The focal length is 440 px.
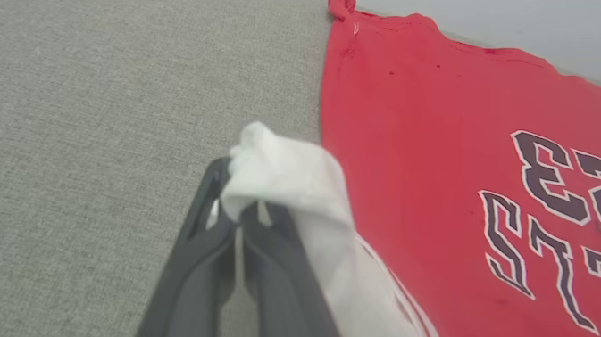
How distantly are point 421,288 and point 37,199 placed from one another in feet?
0.620

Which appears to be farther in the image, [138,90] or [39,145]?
[138,90]

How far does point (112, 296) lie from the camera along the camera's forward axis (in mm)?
180

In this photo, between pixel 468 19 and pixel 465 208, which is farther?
pixel 468 19

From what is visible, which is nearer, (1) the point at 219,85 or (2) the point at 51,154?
(2) the point at 51,154

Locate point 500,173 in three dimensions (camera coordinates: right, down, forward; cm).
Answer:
(13.0, 0.3, 29.9)

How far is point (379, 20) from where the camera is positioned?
432 millimetres

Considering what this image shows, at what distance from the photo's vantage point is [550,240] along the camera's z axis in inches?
10.60

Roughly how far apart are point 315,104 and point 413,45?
0.166 m

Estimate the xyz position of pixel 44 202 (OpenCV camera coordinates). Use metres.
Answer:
(-0.120, 0.016, 0.195)

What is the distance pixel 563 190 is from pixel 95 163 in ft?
0.967

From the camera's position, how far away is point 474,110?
1.142 ft

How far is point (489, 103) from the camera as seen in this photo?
0.364 m

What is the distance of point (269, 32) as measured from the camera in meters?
0.354

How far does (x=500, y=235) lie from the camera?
0.260 m

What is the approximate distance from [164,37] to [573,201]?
300 mm

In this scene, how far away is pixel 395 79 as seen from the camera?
13.75 inches
